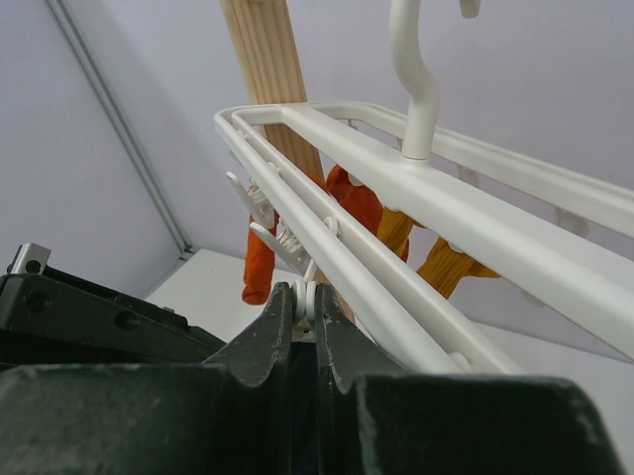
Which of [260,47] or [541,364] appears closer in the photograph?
[260,47]

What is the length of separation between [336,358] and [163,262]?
1071mm

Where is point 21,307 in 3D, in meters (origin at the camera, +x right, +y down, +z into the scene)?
(-0.111, 0.025, 0.143)

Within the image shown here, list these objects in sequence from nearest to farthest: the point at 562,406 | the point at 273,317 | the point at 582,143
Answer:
the point at 562,406 → the point at 273,317 → the point at 582,143

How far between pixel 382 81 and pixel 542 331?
0.460m

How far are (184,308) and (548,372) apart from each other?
27.67 inches

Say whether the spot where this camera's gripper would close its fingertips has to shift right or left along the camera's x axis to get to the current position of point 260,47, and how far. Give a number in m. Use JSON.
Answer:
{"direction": "left", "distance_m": 0.040}

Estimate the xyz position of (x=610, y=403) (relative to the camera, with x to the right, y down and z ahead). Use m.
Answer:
(0.404, 0.223, 0.527)

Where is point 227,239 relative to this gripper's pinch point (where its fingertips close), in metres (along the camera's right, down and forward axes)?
(-0.219, -0.022, 0.820)

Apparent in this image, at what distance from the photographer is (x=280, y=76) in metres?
0.313

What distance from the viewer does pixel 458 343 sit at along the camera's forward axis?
0.107 m

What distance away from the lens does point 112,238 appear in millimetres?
929

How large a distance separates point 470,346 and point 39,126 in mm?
913

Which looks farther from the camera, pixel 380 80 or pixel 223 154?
pixel 223 154

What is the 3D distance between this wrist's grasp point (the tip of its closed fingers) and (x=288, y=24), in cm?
24.2

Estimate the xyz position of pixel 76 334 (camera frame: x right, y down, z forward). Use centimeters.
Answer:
(-9.7, 3.8, 15.5)

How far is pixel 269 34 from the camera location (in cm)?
29.4

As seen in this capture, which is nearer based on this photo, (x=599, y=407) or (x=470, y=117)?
(x=470, y=117)

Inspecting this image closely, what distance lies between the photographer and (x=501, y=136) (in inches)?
18.31

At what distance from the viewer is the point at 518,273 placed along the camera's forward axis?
126 mm

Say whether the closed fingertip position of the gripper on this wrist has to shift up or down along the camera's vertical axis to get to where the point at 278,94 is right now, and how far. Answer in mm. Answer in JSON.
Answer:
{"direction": "up", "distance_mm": 140}

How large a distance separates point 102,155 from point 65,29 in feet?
0.824

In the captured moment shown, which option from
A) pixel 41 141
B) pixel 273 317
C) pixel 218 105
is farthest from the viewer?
pixel 41 141

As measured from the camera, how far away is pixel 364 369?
7.5 cm

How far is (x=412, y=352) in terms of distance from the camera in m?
0.099

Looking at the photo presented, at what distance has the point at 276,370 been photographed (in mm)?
72

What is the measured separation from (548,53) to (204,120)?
1.856 feet
